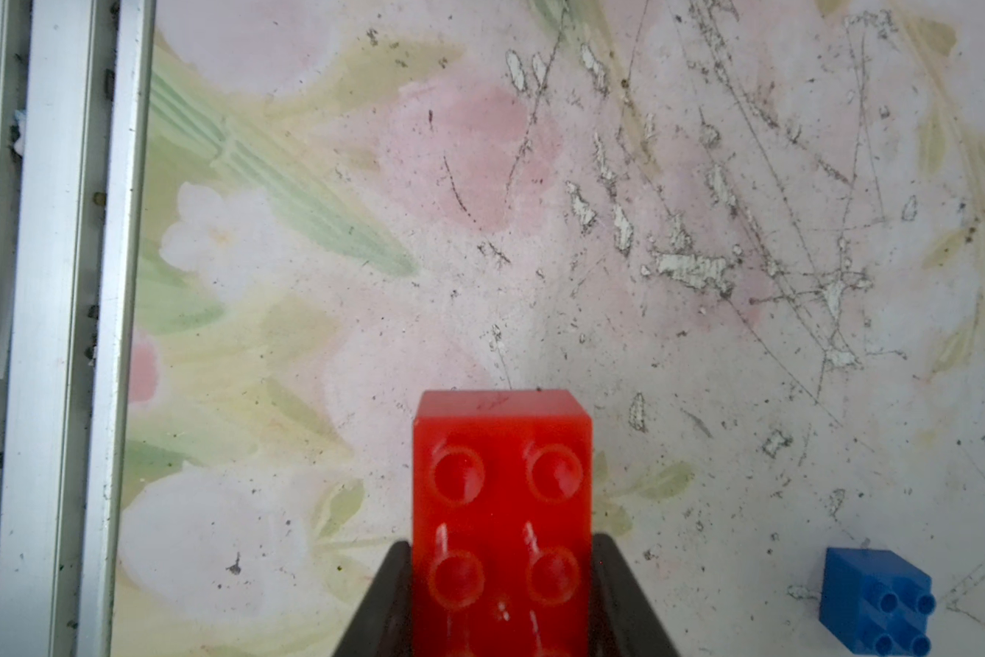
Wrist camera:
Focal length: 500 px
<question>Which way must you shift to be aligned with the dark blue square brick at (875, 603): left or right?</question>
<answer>right</answer>
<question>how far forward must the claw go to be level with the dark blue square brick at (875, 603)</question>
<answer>approximately 0.062 m</answer>
